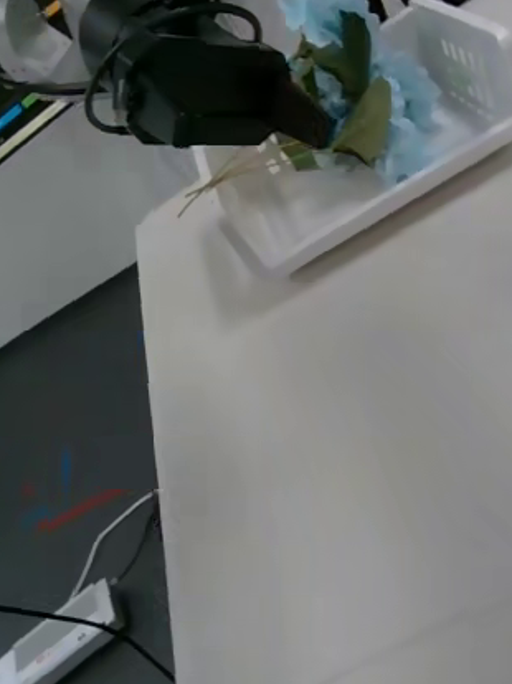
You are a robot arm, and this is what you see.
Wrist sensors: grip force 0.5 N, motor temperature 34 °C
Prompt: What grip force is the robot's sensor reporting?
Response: 0.5 N

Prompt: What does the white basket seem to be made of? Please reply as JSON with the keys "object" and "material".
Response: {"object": "white basket", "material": "plastic"}

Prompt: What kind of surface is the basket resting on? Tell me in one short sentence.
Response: It is resting on a plain, pale tabletop.

Prompt: Camera-to-spot at pixel (380, 640) range, in centimetres?
Response: 44.1 cm

Prompt: Next, the distance between the spot at pixel (73, 321) and the blue flowers near (341, 50). (Unit: centimetres)
Response: 227.3 cm

Prompt: Is the separation between the spot at pixel (73, 321) and the camera under 100 cm? Return a boolean.
Response: false

Prompt: Which is nearer to the camera, would you say: the spot at pixel (392, 663) or the blue flowers near (341, 50)?
Response: the spot at pixel (392, 663)

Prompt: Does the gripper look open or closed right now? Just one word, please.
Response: Closed

